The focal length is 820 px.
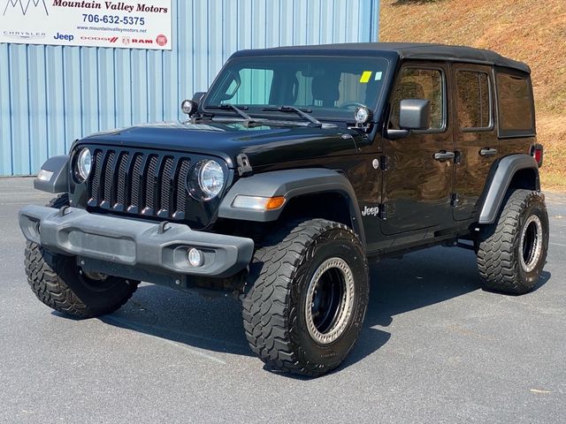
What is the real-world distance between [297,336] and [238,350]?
806 millimetres

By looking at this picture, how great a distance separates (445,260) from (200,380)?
14.5ft

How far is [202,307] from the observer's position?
6.30m

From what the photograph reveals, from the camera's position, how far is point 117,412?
4.20 metres

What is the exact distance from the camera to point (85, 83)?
14898 mm

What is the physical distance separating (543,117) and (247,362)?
18907 millimetres

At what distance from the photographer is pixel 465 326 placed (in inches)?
238

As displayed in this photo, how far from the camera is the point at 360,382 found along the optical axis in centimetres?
477

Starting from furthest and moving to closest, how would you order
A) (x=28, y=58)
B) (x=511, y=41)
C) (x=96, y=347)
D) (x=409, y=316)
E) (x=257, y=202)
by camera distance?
(x=511, y=41)
(x=28, y=58)
(x=409, y=316)
(x=96, y=347)
(x=257, y=202)

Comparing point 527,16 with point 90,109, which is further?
point 527,16

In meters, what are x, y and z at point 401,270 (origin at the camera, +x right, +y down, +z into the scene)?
(1.15, 0.57, 7.97)

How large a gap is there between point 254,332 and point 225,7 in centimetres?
1217

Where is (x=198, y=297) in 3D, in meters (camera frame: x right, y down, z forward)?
(-0.68, 0.69, 6.64)

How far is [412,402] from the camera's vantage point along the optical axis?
14.6ft

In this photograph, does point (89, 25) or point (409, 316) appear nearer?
point (409, 316)

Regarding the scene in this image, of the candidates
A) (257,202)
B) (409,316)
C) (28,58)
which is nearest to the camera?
(257,202)

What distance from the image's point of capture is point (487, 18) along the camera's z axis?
110 ft

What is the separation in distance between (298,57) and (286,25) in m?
10.5

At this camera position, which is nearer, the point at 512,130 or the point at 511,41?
the point at 512,130

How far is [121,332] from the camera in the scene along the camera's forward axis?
5.63 meters

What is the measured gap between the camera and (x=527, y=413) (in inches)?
172

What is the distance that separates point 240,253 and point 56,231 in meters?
1.26

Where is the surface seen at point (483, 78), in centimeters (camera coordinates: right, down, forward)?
(165, -111, 680)
